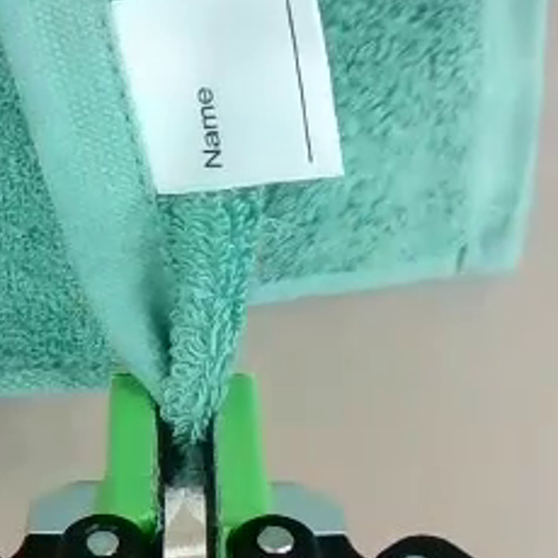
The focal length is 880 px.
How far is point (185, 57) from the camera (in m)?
0.128
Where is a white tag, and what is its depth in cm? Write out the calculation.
Position in the image: (224, 78)
Opposite edges: (132, 102), (327, 66)
Apparent span = √((327 - 132)² + (102 - 66)²) = 198 px
True span ≈ 2.9 cm
Distance from the camera = focal length · true span / apparent span = 880 · 2.9 / 198 = 12.9 cm
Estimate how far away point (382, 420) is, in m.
0.229
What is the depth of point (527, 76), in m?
0.200
